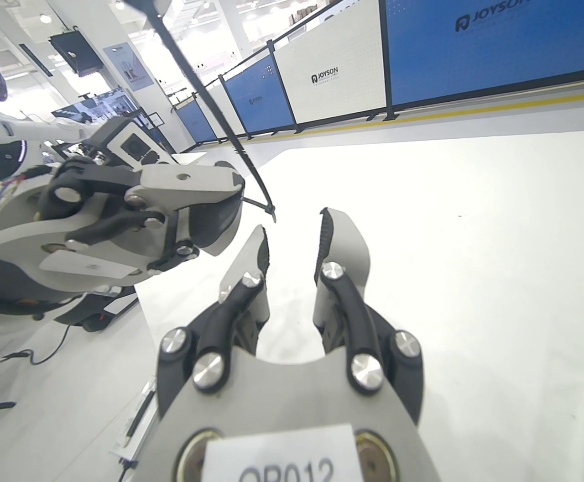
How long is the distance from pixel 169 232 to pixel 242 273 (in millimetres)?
75

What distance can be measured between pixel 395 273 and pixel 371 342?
197 mm

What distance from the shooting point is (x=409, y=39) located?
5.665 feet

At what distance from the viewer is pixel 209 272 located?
361 millimetres

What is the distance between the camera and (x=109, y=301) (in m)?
1.419

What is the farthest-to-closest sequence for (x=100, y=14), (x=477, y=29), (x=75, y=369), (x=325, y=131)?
(x=100, y=14) → (x=325, y=131) → (x=477, y=29) → (x=75, y=369)

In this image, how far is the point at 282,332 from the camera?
0.230m

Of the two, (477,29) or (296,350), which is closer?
(296,350)

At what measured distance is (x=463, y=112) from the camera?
171.3 centimetres

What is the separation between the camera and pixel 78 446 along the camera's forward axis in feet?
2.956

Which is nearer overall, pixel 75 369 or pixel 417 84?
pixel 75 369

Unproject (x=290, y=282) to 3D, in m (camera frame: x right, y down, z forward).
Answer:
(-0.006, 0.073, 0.281)

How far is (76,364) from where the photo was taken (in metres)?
1.282

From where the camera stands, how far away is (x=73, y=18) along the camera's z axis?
279.7 centimetres

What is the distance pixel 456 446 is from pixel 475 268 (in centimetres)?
15.1

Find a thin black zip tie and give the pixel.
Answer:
(208, 102)

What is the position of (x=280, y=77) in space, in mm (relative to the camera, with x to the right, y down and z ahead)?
(-194, -1959, 2665)

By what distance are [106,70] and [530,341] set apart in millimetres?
5220
